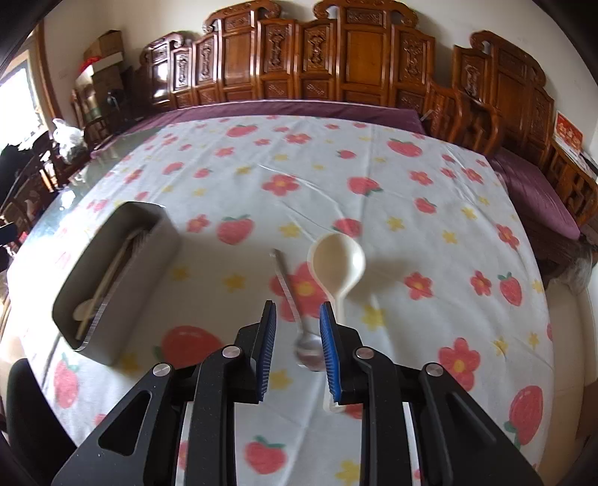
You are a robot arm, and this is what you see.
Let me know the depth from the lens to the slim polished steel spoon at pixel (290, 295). 22.8 cm
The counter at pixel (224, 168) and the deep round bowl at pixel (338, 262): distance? 28.5 cm
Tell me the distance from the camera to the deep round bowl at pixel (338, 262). 22.9 cm
